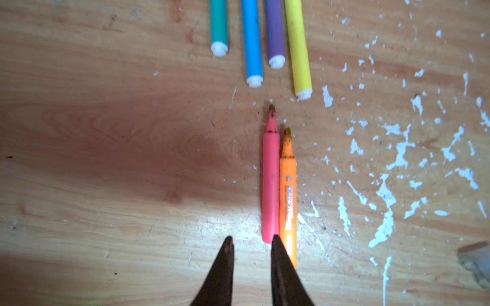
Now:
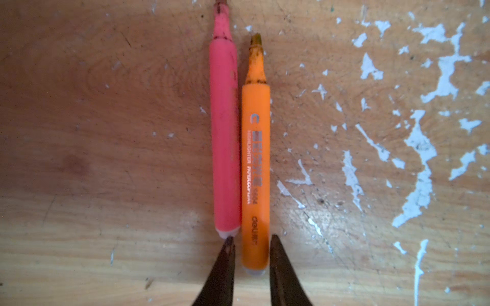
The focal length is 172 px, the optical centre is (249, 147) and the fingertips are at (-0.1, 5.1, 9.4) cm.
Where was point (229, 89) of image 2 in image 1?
[275, 161]
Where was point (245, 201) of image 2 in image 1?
[281, 227]
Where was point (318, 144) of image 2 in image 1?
[324, 191]
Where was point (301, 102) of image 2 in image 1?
[314, 166]
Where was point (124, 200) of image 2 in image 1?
[202, 221]
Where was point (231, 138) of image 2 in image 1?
[275, 189]
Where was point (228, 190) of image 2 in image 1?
[271, 219]
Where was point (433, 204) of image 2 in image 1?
[394, 233]
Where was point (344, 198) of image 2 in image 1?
[339, 227]
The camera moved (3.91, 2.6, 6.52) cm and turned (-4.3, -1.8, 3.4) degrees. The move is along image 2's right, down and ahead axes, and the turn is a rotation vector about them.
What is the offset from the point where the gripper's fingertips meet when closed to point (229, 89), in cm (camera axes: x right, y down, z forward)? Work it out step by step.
In image 1: (275, 161)
Lens distortion: small, but non-square pixels can throw off triangulation
Depth ~ 9.0 cm
Right of the camera ~ -1.0 cm
Down from the camera ~ -2.8 cm
Offset = (right, down, depth) - fingertips = (-1.0, -2.8, 9.0) - (-0.1, 5.1, 9.4) = (-0.9, -7.9, -0.4) cm
Is that point where the fingertips would close? no
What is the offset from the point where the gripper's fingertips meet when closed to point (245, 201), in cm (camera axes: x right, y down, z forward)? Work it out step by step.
In image 1: (281, 227)
Lens distortion: small
Without the rotation = (281, 227) rotated by (4.3, 1.8, -3.4) degrees = (290, 210)
Shift in x = 290 - 245 = 45 px
Pixels from centre = 290 - 249 = 41 px
Depth = (focal length * move right - pixels from centre * move ahead) / shift = (172 * 3.91 - 41 * 6.52) / 45 = (672.52 - 267.32) / 45 = 405.2 / 45 = 9.0 cm
Right of the camera = (x - centre x) * depth / focal length = (245 - 249) * 9.0 / 172 = -0.2 cm
Down from the camera = (y - centre y) * depth / focal length = (201 - 147) * 9.0 / 172 = 2.8 cm
Offset = (right, down, depth) - fingertips = (-0.2, 2.8, 9.0) - (-0.1, 5.1, 9.4) = (-0.1, -2.3, -0.4) cm
Is that point where the fingertips would close? no
